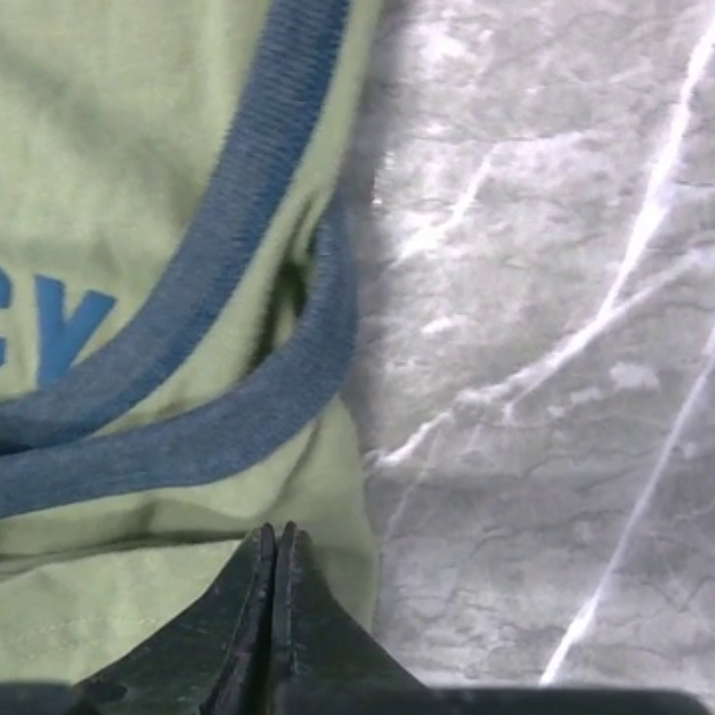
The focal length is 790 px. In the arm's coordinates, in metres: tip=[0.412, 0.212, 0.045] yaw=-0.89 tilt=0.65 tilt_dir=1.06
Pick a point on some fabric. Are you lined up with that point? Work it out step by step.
Fabric: pixel (4, 301)
Going straight down, the gripper lands at: (305, 516)
Offset right in the image ≈ -0.072 m
Offset up in the image ≈ 0.043 m
Image right, in the arm's axes = (cos(yaw), sin(yaw)) = (cos(-0.89), sin(-0.89)) = (0.629, -0.777)
Image up, in the arm's axes = (-sin(yaw), cos(yaw)) = (0.777, 0.629)
Move = offset right × image right + offset up × image up = -0.072 × (0.629, -0.777) + 0.043 × (0.777, 0.629) = (-0.012, 0.083) m
Goal = tip + move = (0.412, 0.212) + (-0.012, 0.083) = (0.400, 0.295) m
Length of the move = √((-0.012)² + 0.083²) = 0.084 m
Lined up (within 0.02 m)? 0.084 ≥ 0.02, so no
